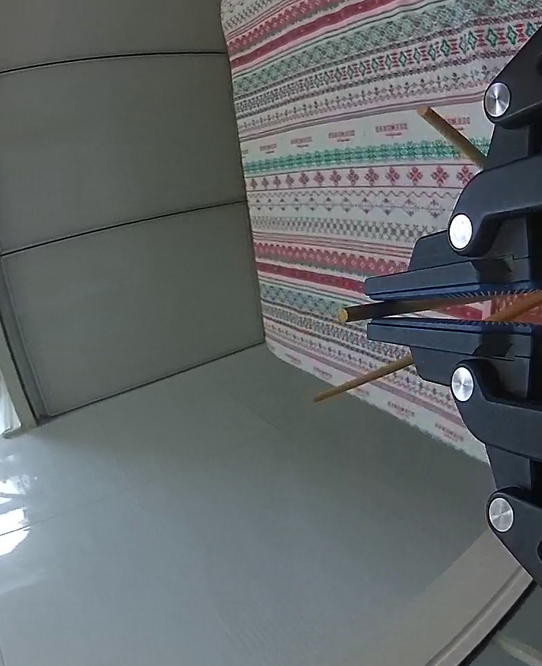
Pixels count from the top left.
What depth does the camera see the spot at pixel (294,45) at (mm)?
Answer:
429 mm
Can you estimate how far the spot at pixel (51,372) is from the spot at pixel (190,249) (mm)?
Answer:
456 mm
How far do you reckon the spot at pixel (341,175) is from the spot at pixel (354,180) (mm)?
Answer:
20 mm
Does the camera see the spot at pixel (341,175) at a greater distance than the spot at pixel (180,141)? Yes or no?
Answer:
no
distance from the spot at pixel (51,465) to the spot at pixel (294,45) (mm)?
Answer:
849 mm
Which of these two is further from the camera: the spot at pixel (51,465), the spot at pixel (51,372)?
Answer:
the spot at pixel (51,372)
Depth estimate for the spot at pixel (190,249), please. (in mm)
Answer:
1025 mm
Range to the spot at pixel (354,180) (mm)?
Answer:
439 mm
